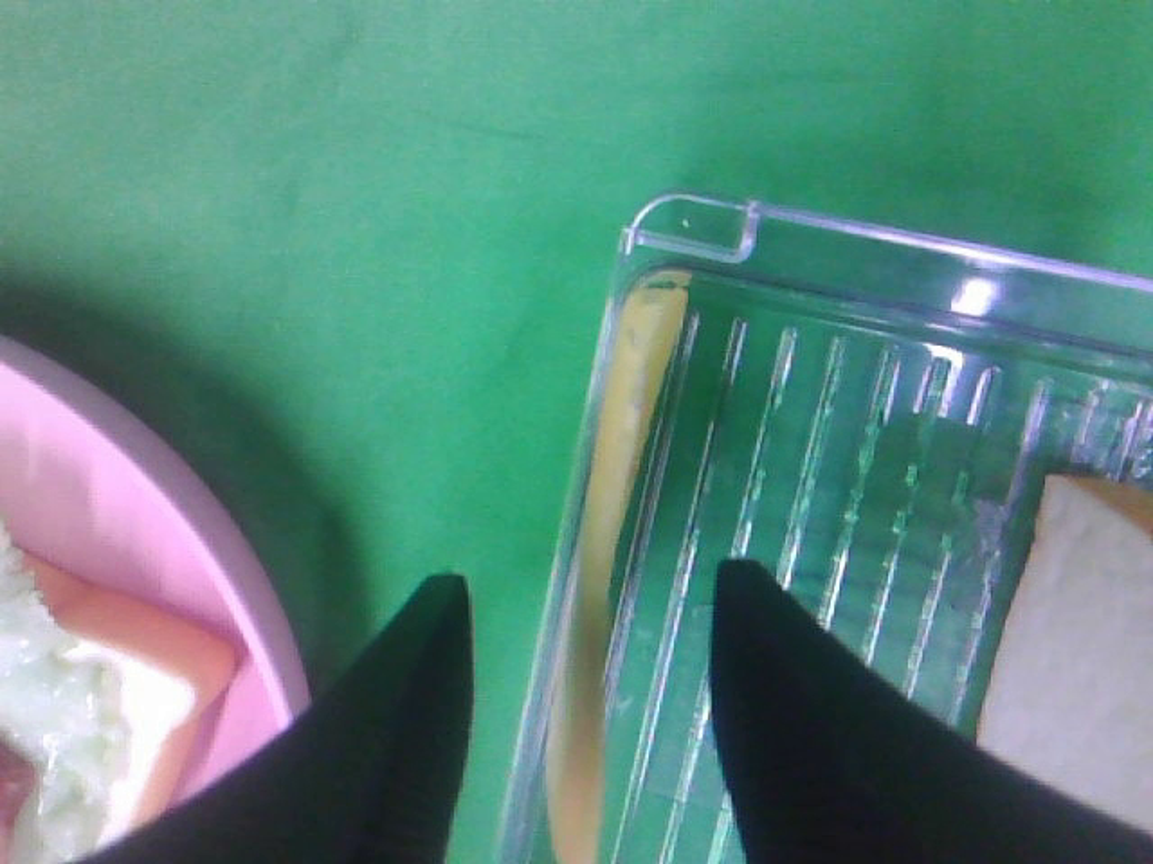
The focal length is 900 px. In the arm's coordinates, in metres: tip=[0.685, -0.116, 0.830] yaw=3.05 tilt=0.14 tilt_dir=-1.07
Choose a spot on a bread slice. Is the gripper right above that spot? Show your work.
Bread slice: pixel (1067, 711)
Going straight down, the gripper lands at: (599, 450)
Error right in the picture ≈ 0.091 m
Error up in the picture ≈ -0.038 m
Picture right, in the arm's axes = (cos(yaw), sin(yaw)) = (cos(3.05), sin(3.05)) = (-0.996, 0.091)
Picture up, in the arm's axes = (-sin(yaw), cos(yaw)) = (-0.091, -0.996)
Move = error right × picture right + error up × picture up = 0.091 × (-0.996, 0.091) + (-0.038) × (-0.091, -0.996) = (-0.087, 0.046) m
Target = tip + move = (0.685, -0.116) + (-0.087, 0.046) = (0.598, -0.070) m
Length of the move = √((-0.087)² + 0.046²) = 0.098 m
Lined up (within 0.02 m)? 0.098 ≥ 0.02, so no
